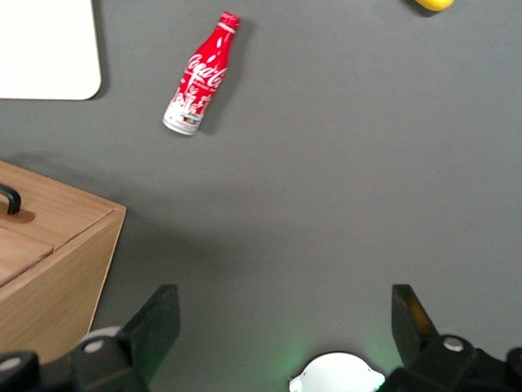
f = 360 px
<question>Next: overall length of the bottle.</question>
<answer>0.185 meters.</answer>
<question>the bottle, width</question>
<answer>0.050 meters.</answer>
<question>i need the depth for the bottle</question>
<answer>0.509 meters.</answer>
